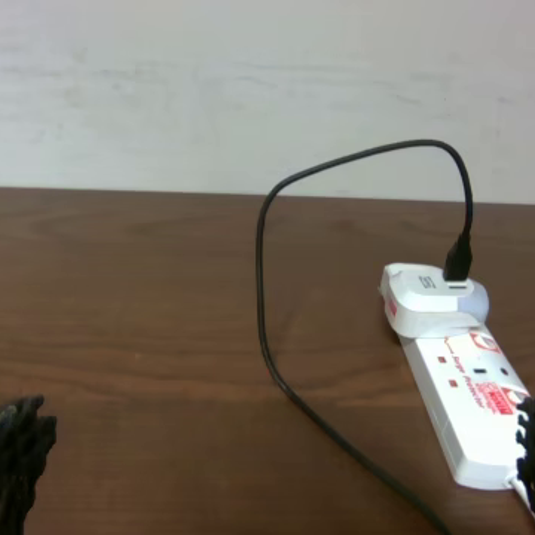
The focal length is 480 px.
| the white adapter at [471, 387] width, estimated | 2.4 inches |
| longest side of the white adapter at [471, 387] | 6.3 inches |
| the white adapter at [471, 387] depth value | 11.7 inches |
